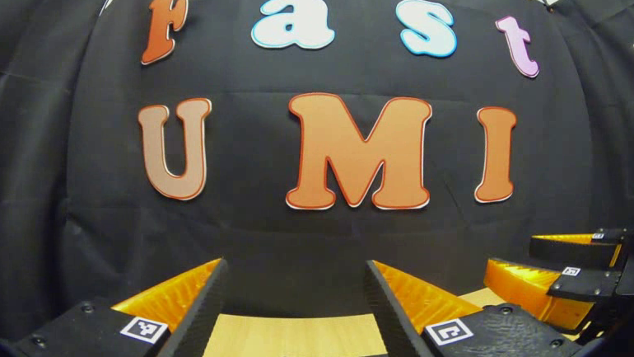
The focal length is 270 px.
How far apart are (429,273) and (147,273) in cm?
81.7

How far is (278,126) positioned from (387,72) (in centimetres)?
30.5

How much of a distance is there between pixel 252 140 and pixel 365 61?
35.2 centimetres

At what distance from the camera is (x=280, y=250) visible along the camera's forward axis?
62.5 cm

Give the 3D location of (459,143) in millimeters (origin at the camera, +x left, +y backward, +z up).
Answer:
(-366, -602, 93)

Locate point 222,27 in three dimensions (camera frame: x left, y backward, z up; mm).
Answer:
(249, -563, 453)

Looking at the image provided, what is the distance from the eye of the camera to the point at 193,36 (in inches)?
22.25

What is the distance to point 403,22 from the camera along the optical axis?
566 mm

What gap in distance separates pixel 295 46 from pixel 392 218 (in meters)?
0.53

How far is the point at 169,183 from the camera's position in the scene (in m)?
0.61

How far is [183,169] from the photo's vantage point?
23.79 inches

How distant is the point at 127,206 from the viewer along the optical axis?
25.07 inches

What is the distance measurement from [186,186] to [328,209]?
358 mm

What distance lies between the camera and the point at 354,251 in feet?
2.07

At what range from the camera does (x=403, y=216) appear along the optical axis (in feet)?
2.03

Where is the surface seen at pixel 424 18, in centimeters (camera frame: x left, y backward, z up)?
(-31.4, -56.4, 49.2)

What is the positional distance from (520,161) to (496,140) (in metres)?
0.12

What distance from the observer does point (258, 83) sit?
57.7cm
